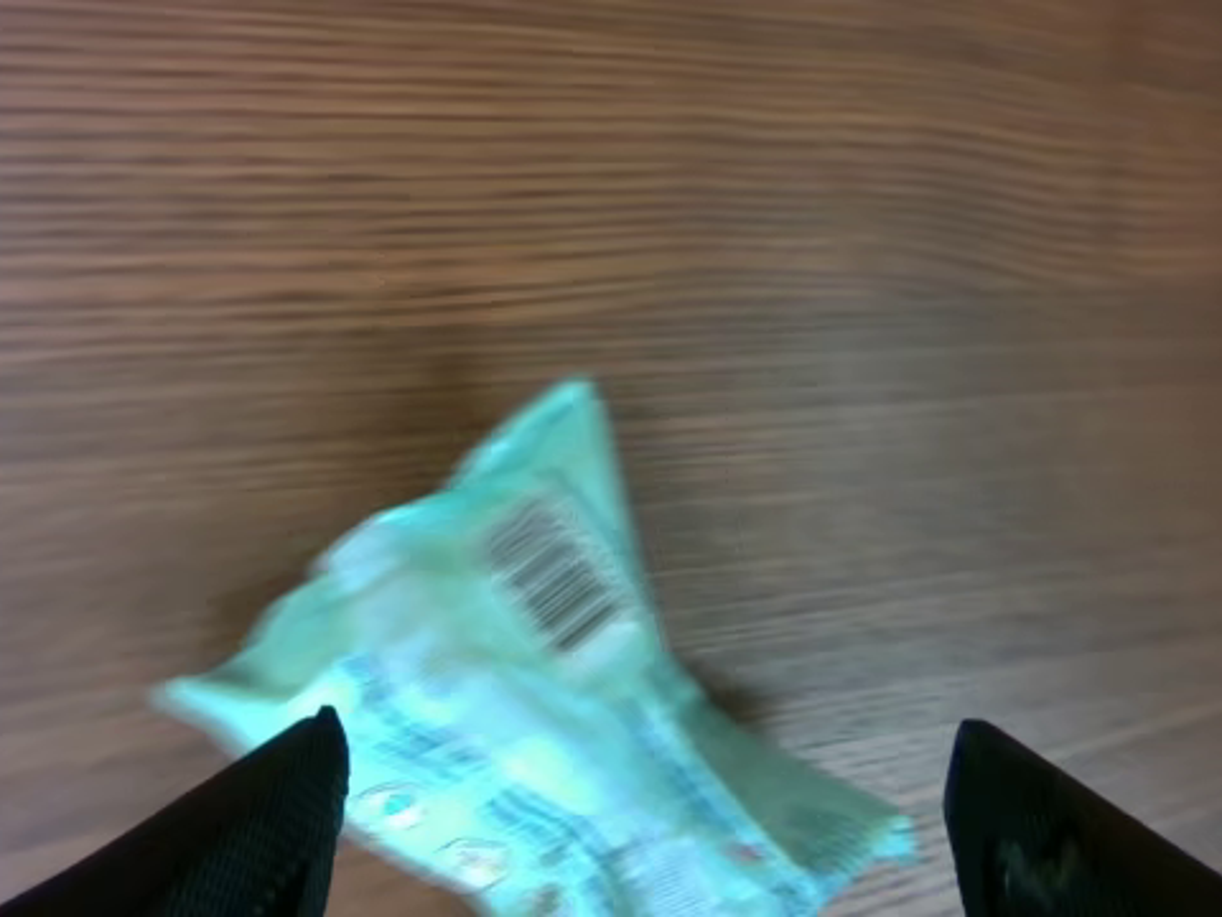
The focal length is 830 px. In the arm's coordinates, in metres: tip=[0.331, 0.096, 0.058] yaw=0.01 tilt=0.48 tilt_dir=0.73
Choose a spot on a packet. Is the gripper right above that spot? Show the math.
Packet: pixel (566, 790)
Spot straight below the gripper: (555, 644)
Offset right in the image ≈ 0.002 m
Offset up in the image ≈ -0.025 m
Image right, in the arm's axes = (cos(yaw), sin(yaw)) = (cos(0.01), sin(0.01)) = (1.000, 0.010)
Image up, in the arm's axes = (-sin(yaw), cos(yaw)) = (-0.010, 1.000)
Move = offset right × image right + offset up × image up = 0.002 × (1.000, 0.010) + (-0.025) × (-0.010, 1.000) = (0.002, -0.025) m
Goal = tip + move = (0.331, 0.096) + (0.002, -0.025) = (0.333, 0.071) m
Length of the move = √(0.002² + (-0.025)²) = 0.025 m
Lined up (within 0.02 m)? 0.025 ≥ 0.02, so no
